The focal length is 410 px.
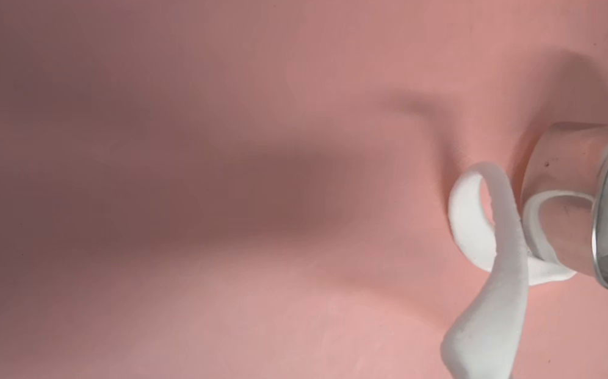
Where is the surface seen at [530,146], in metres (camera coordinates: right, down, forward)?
(0.109, -0.019, 0.176)

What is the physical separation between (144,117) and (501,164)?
0.138 metres

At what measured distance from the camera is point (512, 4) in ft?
0.520

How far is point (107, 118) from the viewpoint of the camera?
0.126 m

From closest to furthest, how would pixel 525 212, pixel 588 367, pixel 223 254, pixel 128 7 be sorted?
pixel 128 7 → pixel 223 254 → pixel 525 212 → pixel 588 367

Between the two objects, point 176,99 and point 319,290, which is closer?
point 176,99

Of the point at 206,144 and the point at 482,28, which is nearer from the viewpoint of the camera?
the point at 206,144

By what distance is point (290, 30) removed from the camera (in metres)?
0.134

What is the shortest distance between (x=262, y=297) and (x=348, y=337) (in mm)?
38

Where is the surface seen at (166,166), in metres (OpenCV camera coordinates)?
(-0.036, -0.006, 0.132)

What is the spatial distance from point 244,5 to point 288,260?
0.254 ft

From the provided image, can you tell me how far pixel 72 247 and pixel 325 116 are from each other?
0.076 m

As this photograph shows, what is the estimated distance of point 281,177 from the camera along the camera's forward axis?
0.143m

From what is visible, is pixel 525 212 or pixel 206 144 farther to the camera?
pixel 525 212

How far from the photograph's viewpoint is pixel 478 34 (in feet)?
0.510

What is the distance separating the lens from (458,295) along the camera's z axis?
0.178 metres

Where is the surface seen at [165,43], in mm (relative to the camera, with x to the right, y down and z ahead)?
(-35, -38, 126)

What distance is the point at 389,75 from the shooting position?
0.483 ft

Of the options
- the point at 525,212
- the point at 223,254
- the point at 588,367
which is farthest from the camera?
the point at 588,367

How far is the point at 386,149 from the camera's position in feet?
0.500

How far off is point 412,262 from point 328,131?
0.063 meters

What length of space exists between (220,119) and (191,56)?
1.8 centimetres

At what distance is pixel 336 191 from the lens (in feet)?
0.490
